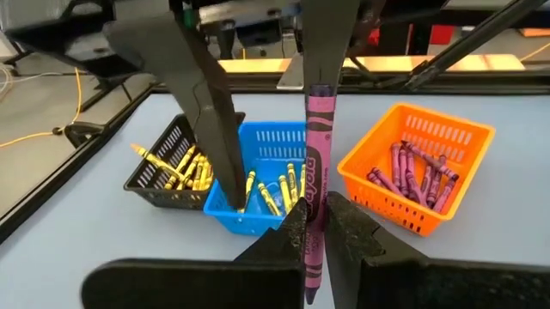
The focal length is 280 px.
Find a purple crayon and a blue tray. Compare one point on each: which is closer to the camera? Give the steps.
Purple crayon: pixel (317, 185), depth ≈ 9.9 cm
Blue tray: pixel (261, 150), depth ≈ 39.4 cm
Comparison: 9.9 < 39.4
Closer: purple crayon
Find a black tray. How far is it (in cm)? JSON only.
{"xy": [163, 175], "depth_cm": 37.5}
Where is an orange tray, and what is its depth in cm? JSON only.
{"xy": [447, 136], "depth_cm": 34.1}
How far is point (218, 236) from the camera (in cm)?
31.8
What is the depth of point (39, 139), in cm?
216.5
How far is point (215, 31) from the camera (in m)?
0.12
